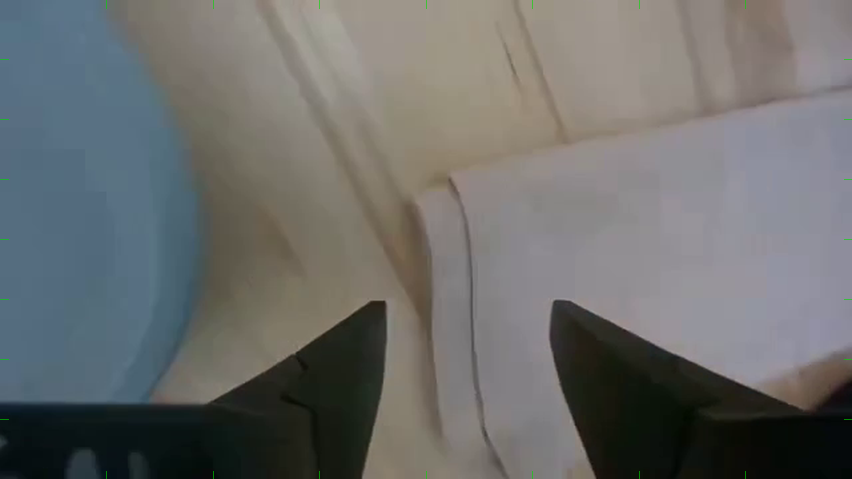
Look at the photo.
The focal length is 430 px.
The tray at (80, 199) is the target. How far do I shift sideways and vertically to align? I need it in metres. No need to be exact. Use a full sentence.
The gripper is lined up with the tray at (80, 199) once it moves 0.10 metres left and 0.03 metres up.
